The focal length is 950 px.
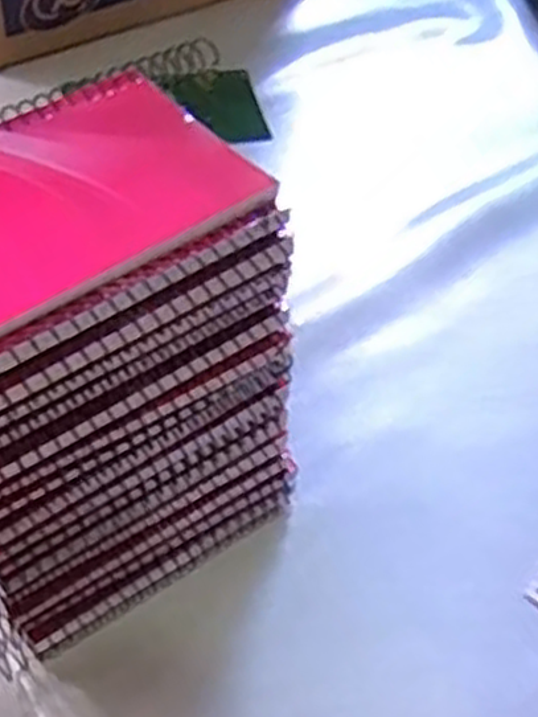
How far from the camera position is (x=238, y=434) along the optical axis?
375mm

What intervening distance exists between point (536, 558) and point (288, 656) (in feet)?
0.39

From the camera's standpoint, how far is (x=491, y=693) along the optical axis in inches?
15.07

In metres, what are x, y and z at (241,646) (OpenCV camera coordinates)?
(-0.011, 0.114, 0.386)

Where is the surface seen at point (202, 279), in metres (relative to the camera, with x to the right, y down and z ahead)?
(-0.021, -0.025, 0.297)

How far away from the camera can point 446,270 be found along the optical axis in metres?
0.54

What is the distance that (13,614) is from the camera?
353 mm

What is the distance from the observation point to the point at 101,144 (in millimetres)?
312

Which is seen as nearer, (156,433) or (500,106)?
(156,433)

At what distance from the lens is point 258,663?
38.2 centimetres

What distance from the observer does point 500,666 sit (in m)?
0.39

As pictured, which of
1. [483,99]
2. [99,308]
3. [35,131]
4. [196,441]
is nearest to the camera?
[99,308]

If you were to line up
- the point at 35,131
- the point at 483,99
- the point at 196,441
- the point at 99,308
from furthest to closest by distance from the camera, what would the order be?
1. the point at 483,99
2. the point at 196,441
3. the point at 35,131
4. the point at 99,308

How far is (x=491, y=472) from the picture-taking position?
1.483ft

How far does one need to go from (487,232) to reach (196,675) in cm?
31.1

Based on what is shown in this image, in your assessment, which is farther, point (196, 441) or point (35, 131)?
point (196, 441)

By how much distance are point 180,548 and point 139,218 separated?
0.15 m

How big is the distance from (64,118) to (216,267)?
7.9cm

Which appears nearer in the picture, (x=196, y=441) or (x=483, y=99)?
(x=196, y=441)

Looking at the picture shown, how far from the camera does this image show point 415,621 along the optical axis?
40.0 centimetres

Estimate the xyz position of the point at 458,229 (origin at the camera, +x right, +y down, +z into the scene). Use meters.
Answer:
(0.113, -0.078, 0.564)

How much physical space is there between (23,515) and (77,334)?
0.08 meters

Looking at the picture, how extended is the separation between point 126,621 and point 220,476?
7.1cm
